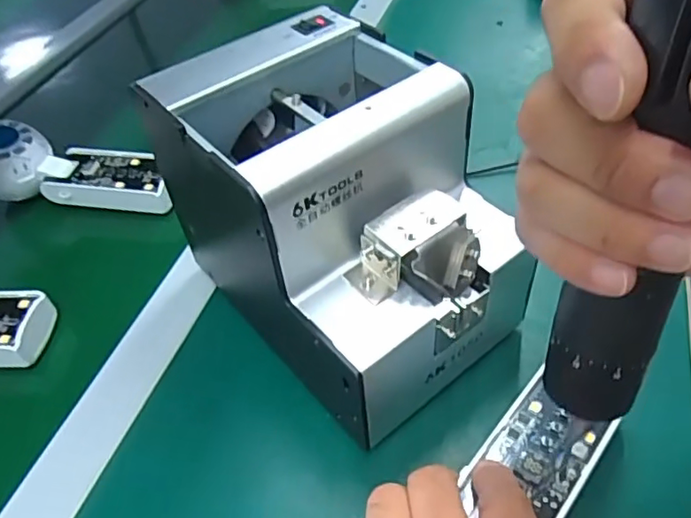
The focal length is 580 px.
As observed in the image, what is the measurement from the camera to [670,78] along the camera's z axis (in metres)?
0.144

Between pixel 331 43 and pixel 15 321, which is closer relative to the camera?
pixel 331 43

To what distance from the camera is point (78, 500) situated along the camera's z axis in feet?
0.968

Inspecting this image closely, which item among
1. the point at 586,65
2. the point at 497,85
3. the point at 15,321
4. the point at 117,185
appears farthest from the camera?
the point at 497,85

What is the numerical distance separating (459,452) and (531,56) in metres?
0.416

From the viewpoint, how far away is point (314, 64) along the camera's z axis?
1.043 feet

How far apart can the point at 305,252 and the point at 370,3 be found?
47.8cm

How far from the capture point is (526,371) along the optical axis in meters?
0.332

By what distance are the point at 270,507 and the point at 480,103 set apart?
374 mm

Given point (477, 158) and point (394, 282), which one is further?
point (477, 158)

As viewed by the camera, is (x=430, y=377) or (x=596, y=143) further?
(x=430, y=377)

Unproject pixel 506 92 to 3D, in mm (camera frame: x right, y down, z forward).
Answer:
(148, -153, 526)

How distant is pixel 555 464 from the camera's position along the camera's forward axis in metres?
0.264

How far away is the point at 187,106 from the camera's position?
279 mm

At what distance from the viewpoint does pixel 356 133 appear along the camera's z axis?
25.7cm

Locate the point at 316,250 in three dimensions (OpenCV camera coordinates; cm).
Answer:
(-1.4, -0.4, 29.1)

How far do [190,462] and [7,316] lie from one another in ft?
0.528

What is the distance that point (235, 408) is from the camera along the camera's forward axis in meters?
0.333

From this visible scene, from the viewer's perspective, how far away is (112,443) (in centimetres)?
31.5

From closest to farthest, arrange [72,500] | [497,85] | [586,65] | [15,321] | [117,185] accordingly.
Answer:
[586,65]
[72,500]
[15,321]
[117,185]
[497,85]

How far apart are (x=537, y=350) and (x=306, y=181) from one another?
0.598 ft

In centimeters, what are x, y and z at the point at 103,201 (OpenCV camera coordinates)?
(-19.1, -4.5, 46.0)

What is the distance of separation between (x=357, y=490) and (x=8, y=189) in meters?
0.362
